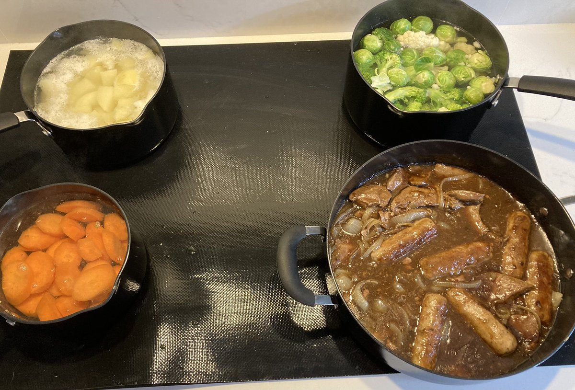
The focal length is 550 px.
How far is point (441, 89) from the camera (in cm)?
75.6
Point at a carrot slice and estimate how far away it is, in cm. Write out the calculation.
Location: (77, 205)
Edge pixels: (55, 207), (101, 206)
Apparent size = √((101 - 55)² + (207 - 206)²) = 46 px
True size ≈ 5.4 cm
Distance = focal length × true size / apparent size = 550 × 5.4 / 46 = 64.6 cm
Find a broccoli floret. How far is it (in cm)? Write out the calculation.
Location: (407, 93)
Edge pixels: (384, 95), (425, 94)
Apparent size = √((425 - 384)² + (95 - 94)²) = 41 px
True size ≈ 5.6 cm
Distance = focal length × true size / apparent size = 550 × 5.6 / 41 = 75.1 cm
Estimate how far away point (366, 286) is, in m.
0.600
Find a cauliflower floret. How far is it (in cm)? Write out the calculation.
Location: (418, 40)
Edge pixels: (397, 39), (439, 41)
Apparent size = √((439 - 397)² + (41 - 39)²) = 42 px
True size ≈ 5.9 cm
Distance = focal length × true size / apparent size = 550 × 5.9 / 42 = 77.3 cm
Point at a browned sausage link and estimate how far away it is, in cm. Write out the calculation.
Location: (429, 330)
Edge pixels: (422, 366), (436, 294)
Apparent size = √((436 - 422)² + (366 - 294)²) = 73 px
True size ≈ 7.7 cm
Distance = focal length × true size / apparent size = 550 × 7.7 / 73 = 58.0 cm
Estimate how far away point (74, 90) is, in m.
0.720
